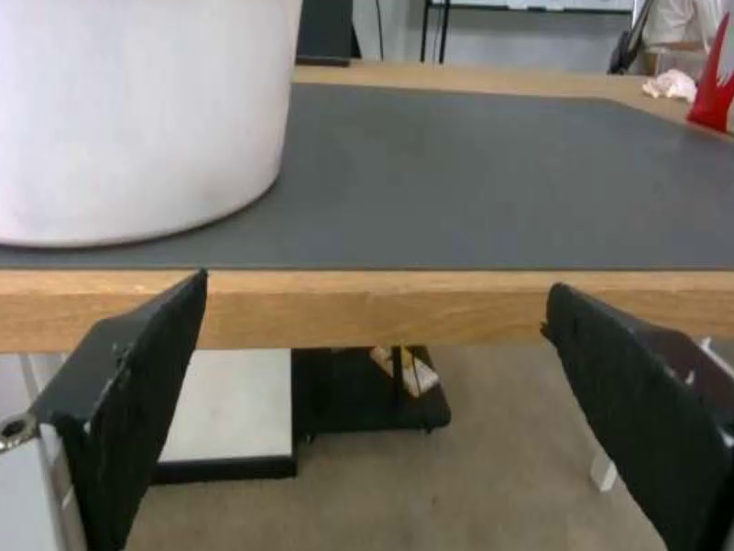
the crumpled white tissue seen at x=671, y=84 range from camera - 0.697 m
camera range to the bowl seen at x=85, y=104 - 0.167 m
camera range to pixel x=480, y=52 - 3.042 m
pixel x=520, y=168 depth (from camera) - 0.348 m
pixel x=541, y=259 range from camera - 0.234 m
